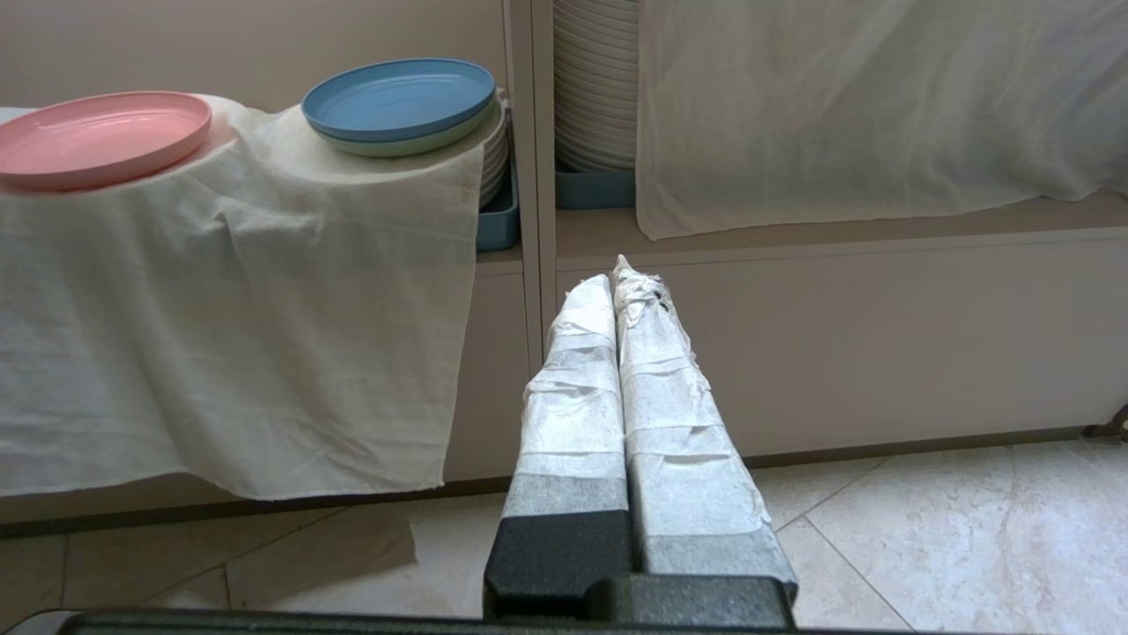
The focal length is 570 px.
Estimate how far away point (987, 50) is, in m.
0.528
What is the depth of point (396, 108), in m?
0.589
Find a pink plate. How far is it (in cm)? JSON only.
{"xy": [100, 136], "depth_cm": 56.2}
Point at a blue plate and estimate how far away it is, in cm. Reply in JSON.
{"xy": [399, 98], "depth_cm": 60.6}
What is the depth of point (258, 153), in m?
0.536
